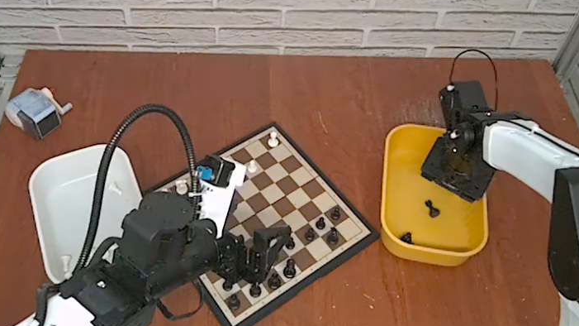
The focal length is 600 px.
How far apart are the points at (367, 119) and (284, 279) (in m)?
0.383
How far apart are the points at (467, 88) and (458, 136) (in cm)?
10.3
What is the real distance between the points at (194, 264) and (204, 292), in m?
0.246
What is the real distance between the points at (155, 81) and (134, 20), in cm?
13.0
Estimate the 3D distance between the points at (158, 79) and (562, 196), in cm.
82.5
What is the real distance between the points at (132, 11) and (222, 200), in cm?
62.2
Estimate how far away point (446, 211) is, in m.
1.005
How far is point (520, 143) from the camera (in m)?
0.701
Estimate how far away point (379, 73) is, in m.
1.253
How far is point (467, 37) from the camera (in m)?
1.246
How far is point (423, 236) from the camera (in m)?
0.991
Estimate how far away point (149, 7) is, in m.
1.183
